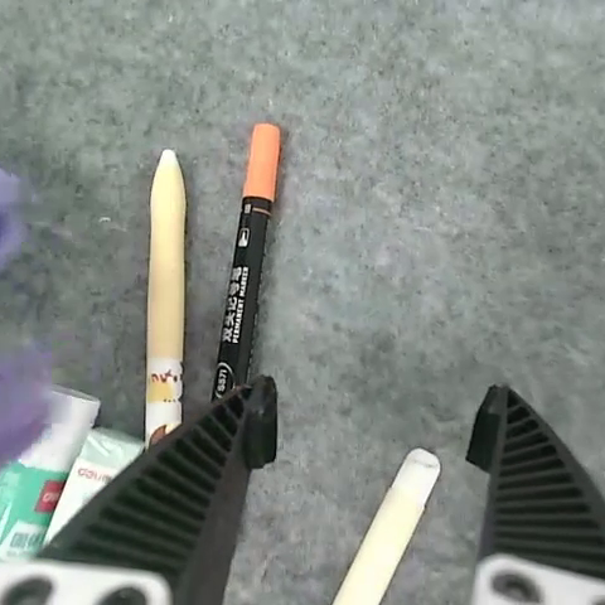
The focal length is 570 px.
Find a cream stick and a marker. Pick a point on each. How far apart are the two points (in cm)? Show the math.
Cream stick: pixel (387, 536), depth ≈ 17.0 cm
Marker: pixel (245, 272), depth ≈ 18.1 cm
Offset across the image ≈ 9.1 cm
Depth offset = 18.1 − 17.0 = 1.1 cm
Total distance = √(offset across the image² + depth offset²) = √(9.1² + 1.1²) = 9.2 cm
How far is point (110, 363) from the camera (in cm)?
18.0
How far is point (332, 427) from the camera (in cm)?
18.1
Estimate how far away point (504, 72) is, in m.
0.213
